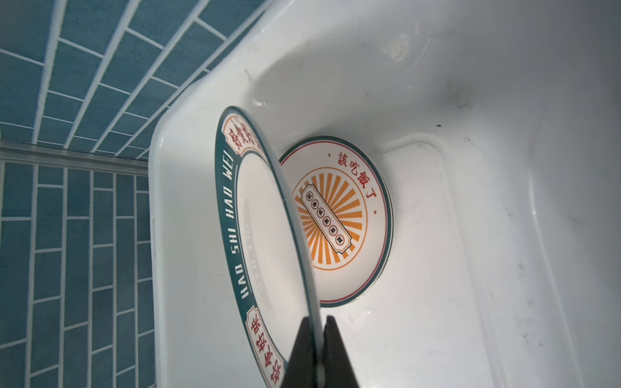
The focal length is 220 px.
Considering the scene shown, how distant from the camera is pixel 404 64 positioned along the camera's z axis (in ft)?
0.53

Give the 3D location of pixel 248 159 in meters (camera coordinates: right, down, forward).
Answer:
(-0.043, -0.026, 0.143)

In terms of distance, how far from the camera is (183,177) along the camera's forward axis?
0.24 m

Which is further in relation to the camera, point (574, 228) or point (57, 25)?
point (57, 25)

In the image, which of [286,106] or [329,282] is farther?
[329,282]

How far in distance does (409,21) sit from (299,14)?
66 millimetres

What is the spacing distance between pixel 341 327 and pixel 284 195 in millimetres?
214

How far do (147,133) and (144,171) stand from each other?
0.594ft

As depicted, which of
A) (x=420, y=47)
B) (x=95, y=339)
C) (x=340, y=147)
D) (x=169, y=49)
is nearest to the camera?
(x=420, y=47)

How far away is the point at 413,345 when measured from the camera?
205mm

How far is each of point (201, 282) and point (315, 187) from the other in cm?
15.6

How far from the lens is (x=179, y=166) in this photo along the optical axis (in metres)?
0.23

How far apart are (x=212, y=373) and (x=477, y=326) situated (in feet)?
0.82

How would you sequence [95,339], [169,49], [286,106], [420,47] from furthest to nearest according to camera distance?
[95,339] → [169,49] → [286,106] → [420,47]

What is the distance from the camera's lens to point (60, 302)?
0.46 metres

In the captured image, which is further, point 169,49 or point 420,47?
point 169,49

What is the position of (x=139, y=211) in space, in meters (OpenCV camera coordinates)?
(-0.473, 0.024, 0.590)

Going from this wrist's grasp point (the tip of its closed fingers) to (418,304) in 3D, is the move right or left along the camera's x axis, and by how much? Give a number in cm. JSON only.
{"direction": "right", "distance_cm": 9.7}

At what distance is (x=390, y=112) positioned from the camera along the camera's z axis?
0.21 metres

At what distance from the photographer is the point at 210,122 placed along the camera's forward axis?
207mm

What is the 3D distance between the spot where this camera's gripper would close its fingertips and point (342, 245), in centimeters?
14.2

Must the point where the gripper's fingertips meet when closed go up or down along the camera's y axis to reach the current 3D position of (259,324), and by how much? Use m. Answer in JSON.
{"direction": "down", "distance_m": 0.043}

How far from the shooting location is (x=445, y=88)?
183 mm

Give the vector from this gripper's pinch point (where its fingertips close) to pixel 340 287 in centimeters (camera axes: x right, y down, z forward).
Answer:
(2.8, 3.4, 13.6)

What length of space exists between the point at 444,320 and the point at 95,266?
27.52 inches

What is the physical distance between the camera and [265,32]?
133 mm

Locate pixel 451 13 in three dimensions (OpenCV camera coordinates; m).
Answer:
(0.079, -0.103, 0.128)
